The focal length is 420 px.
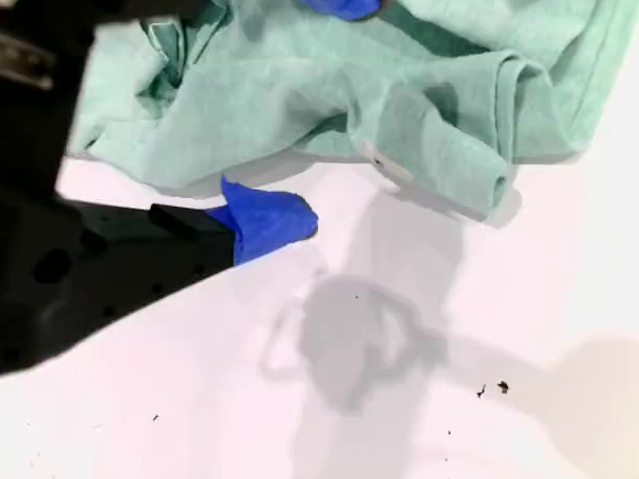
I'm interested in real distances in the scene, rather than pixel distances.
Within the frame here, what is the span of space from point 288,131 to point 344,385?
4.07 inches

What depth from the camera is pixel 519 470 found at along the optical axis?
0.395 ft

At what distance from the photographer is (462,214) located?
0.453 ft

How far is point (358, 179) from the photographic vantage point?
0.162m

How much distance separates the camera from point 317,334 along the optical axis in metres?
0.168

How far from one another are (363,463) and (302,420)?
0.031m

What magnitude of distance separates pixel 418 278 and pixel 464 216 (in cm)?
2.7

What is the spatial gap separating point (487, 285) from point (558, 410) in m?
0.041

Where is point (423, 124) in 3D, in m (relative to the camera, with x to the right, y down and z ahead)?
(0.034, -0.037, 0.133)

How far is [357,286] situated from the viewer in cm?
15.9

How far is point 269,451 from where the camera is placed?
0.182 metres

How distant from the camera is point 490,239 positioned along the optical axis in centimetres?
13.2

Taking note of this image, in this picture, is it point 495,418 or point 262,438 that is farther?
point 262,438

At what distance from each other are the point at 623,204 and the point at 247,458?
0.181 m

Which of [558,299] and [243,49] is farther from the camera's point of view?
[243,49]

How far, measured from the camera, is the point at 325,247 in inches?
6.71

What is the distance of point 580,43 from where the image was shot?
12.1 centimetres

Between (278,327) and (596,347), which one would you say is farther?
(278,327)

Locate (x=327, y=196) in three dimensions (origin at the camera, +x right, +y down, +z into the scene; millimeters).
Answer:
(4, -18, 171)

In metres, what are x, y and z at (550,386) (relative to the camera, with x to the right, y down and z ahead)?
(0.068, 0.043, 0.118)
